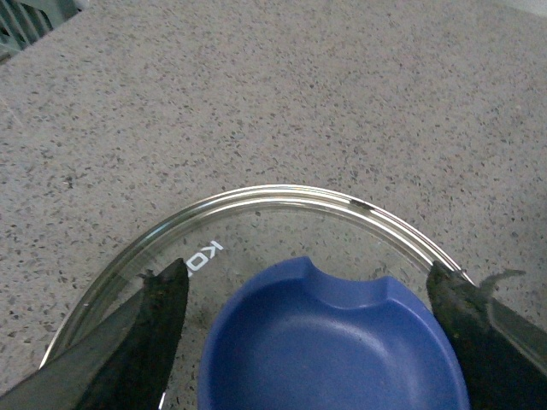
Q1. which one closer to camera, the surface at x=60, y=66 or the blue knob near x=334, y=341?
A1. blue knob near x=334, y=341

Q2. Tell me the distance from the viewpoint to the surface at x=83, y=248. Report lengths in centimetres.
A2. 13.7

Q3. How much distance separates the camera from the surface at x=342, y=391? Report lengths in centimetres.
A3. 7.7

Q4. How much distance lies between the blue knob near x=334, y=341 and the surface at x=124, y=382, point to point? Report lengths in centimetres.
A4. 4.6

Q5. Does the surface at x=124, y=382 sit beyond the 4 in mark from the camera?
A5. No.

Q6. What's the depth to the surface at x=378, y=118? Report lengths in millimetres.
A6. 199

